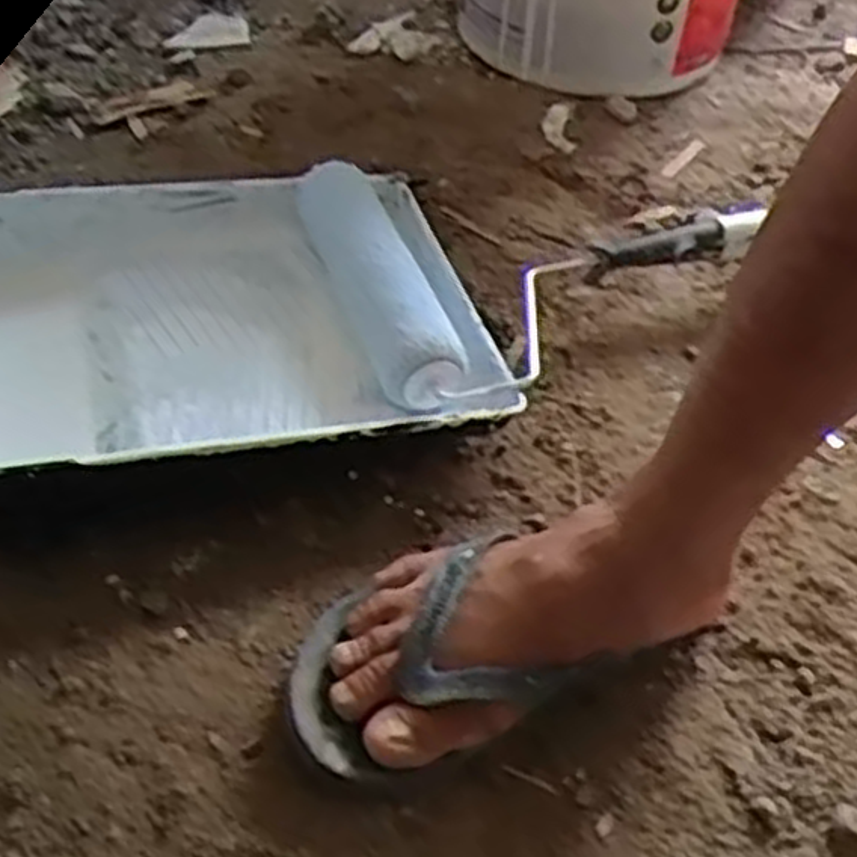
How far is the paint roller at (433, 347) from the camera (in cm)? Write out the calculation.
Endpoints: (297, 182), (755, 234)
Real size ≈ 34.0 cm
Size in the image = √((755 - 297)² + (234 - 182)²) = 461 px
Focal length ≈ 1140 px
Depth = focal length × real size / size in the image = 1140 × 34.0 / 461 = 84.1 cm
